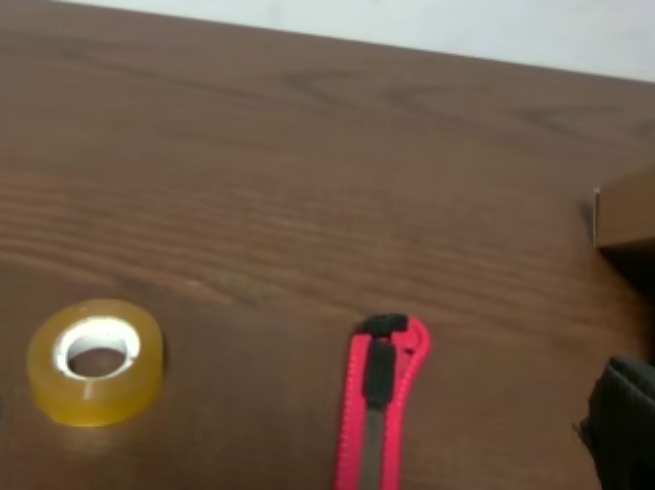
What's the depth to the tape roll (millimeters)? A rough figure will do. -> 289 mm
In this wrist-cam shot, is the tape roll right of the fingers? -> no
